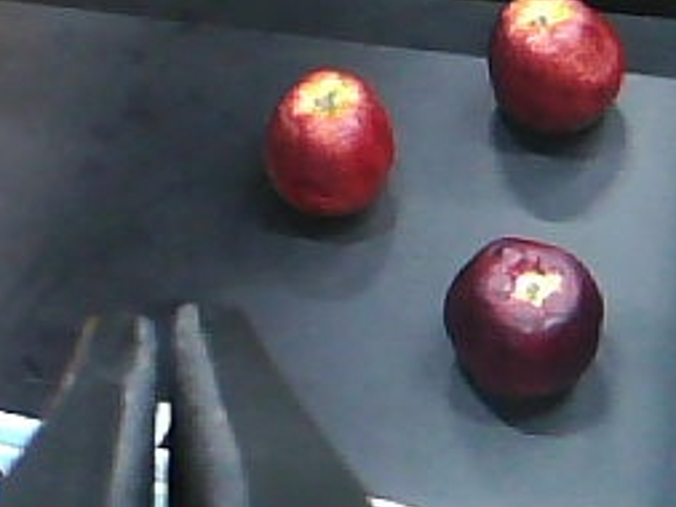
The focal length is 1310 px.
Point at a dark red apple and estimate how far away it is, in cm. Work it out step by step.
Position in the image: (522, 308)
Opposite edges: (523, 238), (523, 398)
Apparent size = 398 - 238 = 160 px
True size ~ 7.4 cm
Depth = focal length * true size / apparent size = 1310 * 7.4 / 160 = 60.6 cm
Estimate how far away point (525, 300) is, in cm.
60.3
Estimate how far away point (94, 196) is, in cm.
75.5
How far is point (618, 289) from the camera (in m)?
0.673
